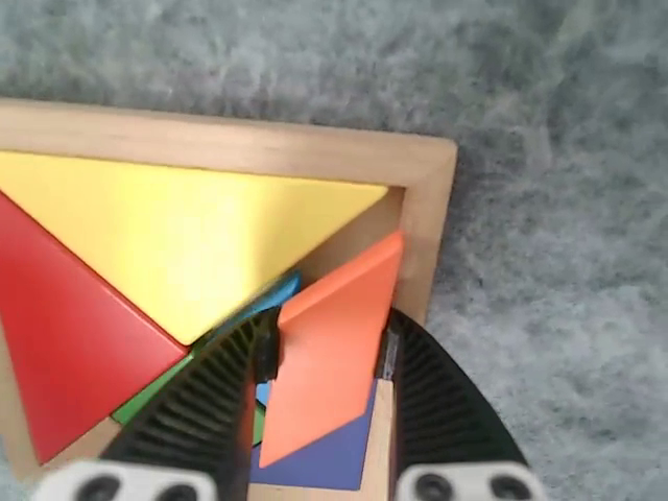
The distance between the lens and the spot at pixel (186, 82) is 107 millimeters.
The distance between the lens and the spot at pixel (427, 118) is 109 millimeters.
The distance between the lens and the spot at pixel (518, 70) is 103 millimeters.
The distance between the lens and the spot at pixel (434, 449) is 84 millimeters.
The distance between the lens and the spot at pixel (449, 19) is 100 millimeters.
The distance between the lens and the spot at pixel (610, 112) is 106 millimeters.
